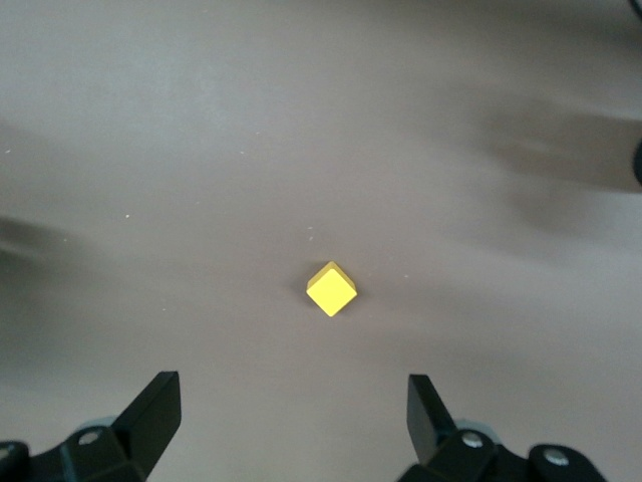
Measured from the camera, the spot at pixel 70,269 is 0.573 meters away.
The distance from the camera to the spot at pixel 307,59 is 0.519 meters.
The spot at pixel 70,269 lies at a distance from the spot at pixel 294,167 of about 0.367 meters.
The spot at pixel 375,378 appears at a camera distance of 0.591 meters.
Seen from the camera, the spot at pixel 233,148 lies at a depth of 0.540 meters.
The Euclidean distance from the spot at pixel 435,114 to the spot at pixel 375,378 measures 0.393 meters.
